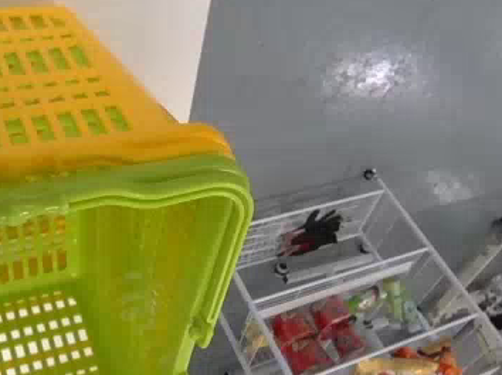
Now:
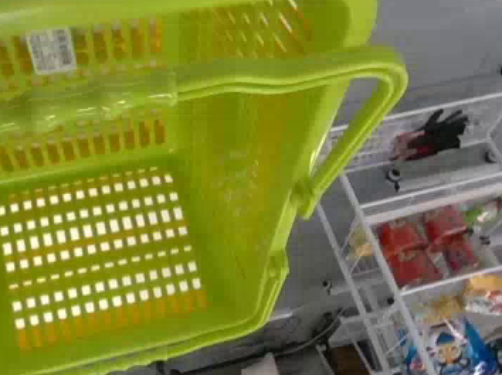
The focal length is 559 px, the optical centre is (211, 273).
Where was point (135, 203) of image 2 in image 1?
[40, 327]
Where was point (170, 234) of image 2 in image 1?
[76, 355]
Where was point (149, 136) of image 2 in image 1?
[52, 263]
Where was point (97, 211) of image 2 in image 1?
[1, 338]
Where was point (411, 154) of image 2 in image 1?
[295, 250]
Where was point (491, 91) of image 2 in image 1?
[358, 192]
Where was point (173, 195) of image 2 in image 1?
[77, 318]
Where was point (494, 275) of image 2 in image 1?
[378, 358]
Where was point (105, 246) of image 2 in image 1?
[11, 372]
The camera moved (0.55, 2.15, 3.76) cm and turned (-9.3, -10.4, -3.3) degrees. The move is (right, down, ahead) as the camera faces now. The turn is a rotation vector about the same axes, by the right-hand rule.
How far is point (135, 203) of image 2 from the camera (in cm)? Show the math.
Same point in image 1: (40, 327)
Lens distortion: small
Without the rotation = (40, 327) rotated by (9.3, 10.4, 3.3) degrees = (146, 229)
Disparity in y = 229 - 203 = 26 px
Pixels from centre = 229 - 273 = -44 px
Depth = (focal length * move down - pixels from centre * move ahead) / disparity = (559 * 2.15 - (-44) * 3.76) / 26 = (1201.85 - (-165.44)) / 26 = 1367.29 / 26 = 52.6 cm
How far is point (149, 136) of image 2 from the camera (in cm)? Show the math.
Same point in image 1: (52, 263)
Lens distortion: small
Without the rotation = (52, 263) rotated by (9.3, 10.4, 3.3) degrees = (159, 167)
Disparity in y = 167 - 136 = 31 px
Pixels from centre = 167 - 273 = -106 px
Depth = (focal length * move down - pixels from centre * move ahead) / disparity = (559 * 2.15 - (-106) * 3.76) / 31 = (1201.85 - (-398.56)) / 31 = 1600.41 / 31 = 51.6 cm
